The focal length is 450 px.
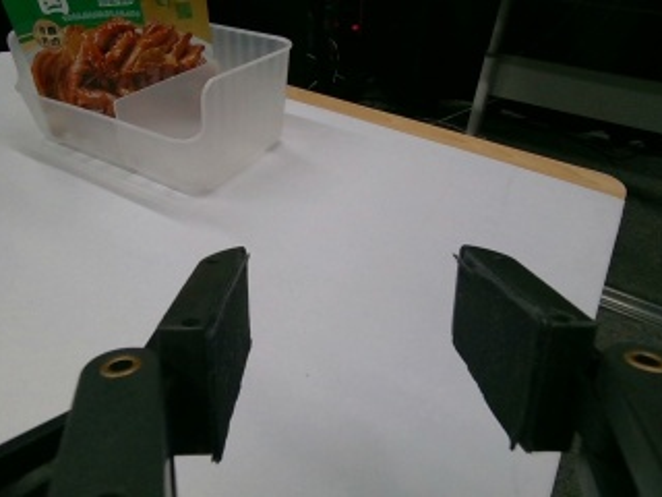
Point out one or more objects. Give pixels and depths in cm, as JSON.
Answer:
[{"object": "packet", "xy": [108, 40], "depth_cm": 36.9}]

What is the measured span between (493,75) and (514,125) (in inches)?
18.77

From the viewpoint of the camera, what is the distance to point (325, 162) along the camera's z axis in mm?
415

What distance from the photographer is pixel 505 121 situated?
2031 mm

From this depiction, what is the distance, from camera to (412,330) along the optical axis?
26.8 centimetres

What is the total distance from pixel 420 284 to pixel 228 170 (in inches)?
7.41

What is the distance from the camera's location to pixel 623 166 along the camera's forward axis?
5.914 ft

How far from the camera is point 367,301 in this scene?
285 millimetres

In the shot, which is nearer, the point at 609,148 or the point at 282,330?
the point at 282,330

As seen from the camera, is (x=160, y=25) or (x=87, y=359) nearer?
(x=87, y=359)

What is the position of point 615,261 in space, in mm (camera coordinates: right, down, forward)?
(844, 41, 1362)

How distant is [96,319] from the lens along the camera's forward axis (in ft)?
0.86

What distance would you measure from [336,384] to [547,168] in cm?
33.6

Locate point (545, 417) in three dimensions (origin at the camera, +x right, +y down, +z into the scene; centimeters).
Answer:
(3.3, 2.6, 7.1)

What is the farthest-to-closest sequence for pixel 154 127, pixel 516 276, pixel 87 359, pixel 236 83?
1. pixel 154 127
2. pixel 236 83
3. pixel 87 359
4. pixel 516 276

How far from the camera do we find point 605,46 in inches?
63.54

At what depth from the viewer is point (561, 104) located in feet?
5.12

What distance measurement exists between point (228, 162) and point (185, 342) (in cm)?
32.2
